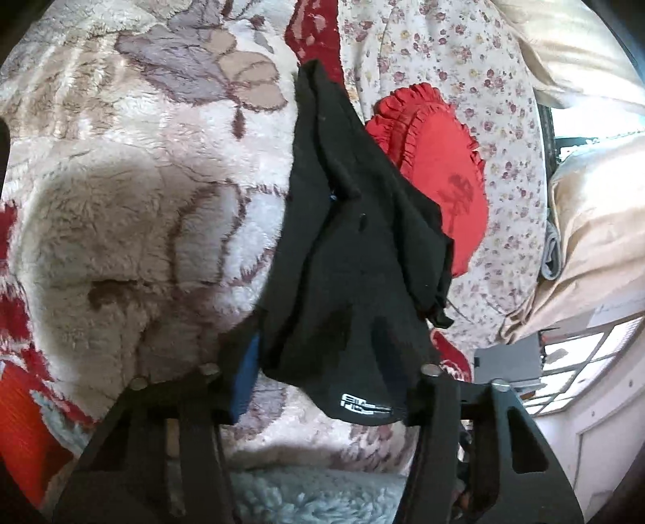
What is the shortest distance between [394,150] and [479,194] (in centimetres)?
26.0

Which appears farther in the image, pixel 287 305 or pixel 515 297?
pixel 515 297

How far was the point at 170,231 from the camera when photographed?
0.088 meters

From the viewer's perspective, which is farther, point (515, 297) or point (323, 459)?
point (515, 297)

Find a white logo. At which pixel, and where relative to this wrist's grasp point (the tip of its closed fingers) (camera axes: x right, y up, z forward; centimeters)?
[365, 403], offset (3.4, -6.9, 3.3)

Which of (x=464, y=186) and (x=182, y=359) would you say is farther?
(x=464, y=186)

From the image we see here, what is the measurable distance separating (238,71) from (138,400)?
188 millimetres

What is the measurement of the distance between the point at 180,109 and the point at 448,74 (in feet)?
1.974

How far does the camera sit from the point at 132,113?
0.069 meters

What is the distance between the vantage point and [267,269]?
0.412ft

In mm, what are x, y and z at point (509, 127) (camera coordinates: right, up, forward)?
(496, 355, 431)

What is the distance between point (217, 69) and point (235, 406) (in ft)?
0.585

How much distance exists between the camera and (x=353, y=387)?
15.6 cm

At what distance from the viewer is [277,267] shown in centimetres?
13.1

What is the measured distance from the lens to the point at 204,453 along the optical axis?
4.6 cm

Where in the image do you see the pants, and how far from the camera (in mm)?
[355, 250], 197 mm

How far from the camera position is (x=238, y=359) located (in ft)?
0.274

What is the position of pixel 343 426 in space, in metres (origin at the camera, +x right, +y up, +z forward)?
(0.021, -0.138, 0.178)

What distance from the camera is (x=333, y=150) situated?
0.173 meters
